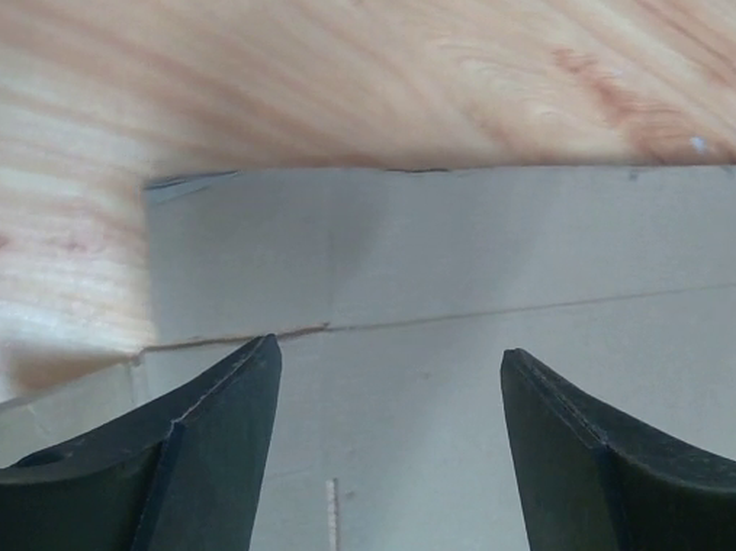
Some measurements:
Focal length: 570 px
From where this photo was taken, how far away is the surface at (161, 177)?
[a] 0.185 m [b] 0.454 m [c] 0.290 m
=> a
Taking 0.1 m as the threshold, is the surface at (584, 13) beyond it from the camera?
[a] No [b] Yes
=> b
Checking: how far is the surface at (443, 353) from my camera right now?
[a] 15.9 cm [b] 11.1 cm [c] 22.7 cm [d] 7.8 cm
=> c
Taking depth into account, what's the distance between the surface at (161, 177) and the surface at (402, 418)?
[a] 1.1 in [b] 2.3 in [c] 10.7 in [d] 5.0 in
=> d
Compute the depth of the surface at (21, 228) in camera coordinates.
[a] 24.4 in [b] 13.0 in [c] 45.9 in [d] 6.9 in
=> d
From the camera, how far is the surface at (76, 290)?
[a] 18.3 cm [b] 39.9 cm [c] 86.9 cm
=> a
